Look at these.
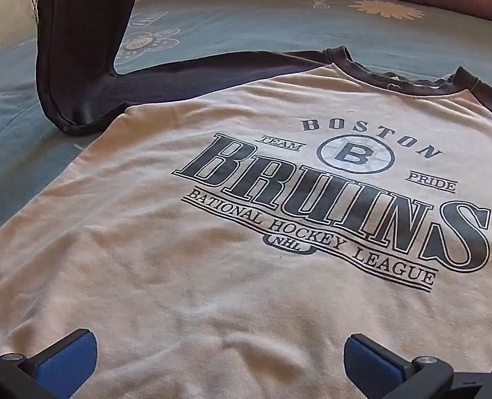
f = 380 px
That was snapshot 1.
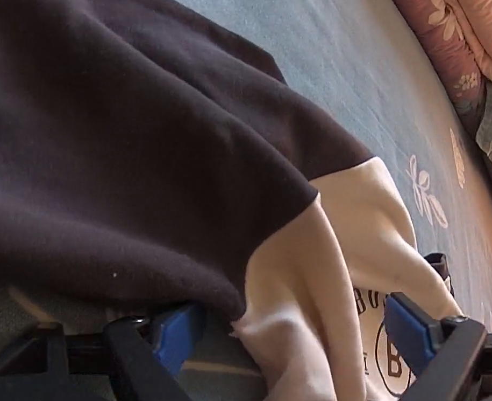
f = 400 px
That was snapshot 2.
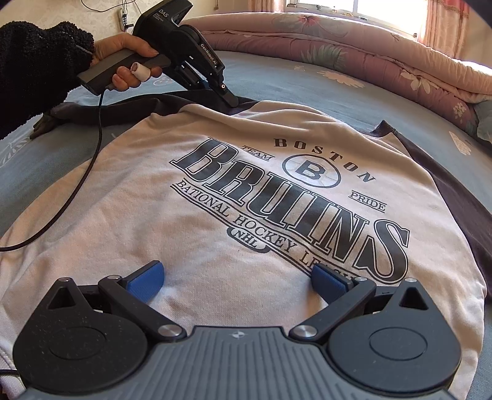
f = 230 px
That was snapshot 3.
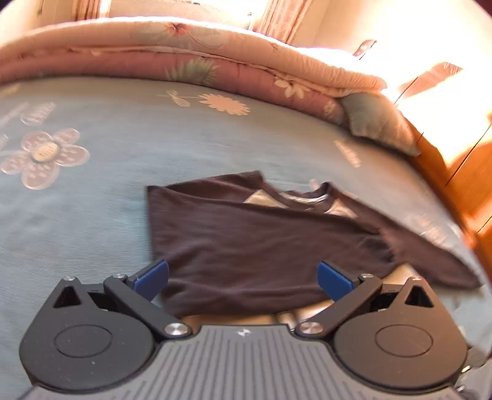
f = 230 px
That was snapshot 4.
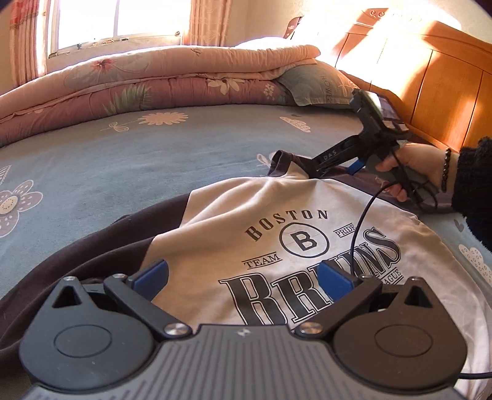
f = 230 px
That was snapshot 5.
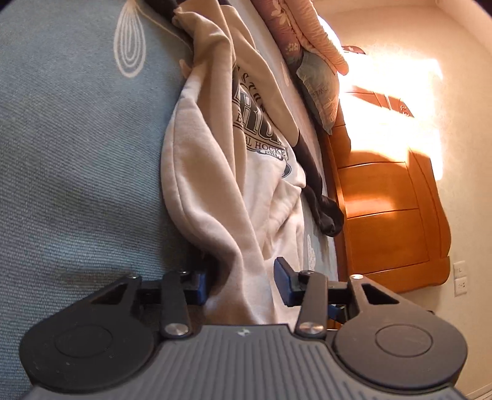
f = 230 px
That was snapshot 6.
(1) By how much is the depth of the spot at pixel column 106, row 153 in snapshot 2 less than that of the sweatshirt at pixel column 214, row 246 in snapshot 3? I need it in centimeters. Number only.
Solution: 2.8
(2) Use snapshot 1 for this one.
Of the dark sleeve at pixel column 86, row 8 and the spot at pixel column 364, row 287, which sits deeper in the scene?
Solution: dark sleeve at pixel column 86, row 8
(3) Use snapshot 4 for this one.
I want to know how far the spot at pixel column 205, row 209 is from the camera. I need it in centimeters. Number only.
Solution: 29.6
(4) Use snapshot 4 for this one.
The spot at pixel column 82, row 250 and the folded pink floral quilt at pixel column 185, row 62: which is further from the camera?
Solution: folded pink floral quilt at pixel column 185, row 62
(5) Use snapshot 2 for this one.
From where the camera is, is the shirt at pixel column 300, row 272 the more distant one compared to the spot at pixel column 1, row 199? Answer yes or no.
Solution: Yes.
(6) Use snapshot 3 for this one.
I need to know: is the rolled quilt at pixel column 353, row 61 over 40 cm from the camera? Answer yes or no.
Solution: Yes.
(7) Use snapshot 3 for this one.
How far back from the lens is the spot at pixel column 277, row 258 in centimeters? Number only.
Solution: 15.1
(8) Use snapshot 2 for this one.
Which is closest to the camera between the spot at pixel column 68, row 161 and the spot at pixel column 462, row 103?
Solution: spot at pixel column 68, row 161
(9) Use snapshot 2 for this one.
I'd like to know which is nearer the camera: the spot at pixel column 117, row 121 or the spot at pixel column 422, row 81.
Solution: spot at pixel column 117, row 121
